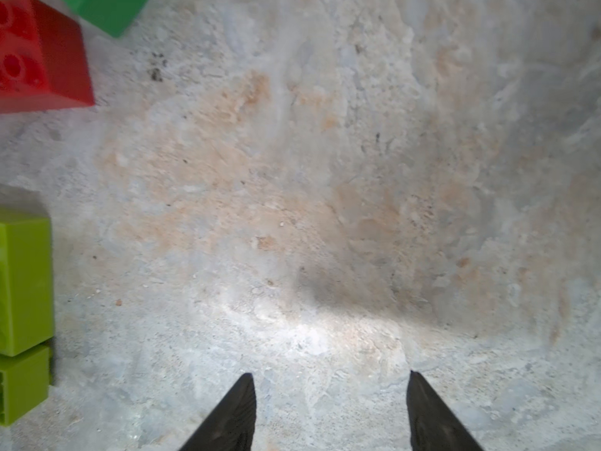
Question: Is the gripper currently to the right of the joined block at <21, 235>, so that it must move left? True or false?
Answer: True

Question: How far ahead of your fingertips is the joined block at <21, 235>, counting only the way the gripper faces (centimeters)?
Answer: 4.6

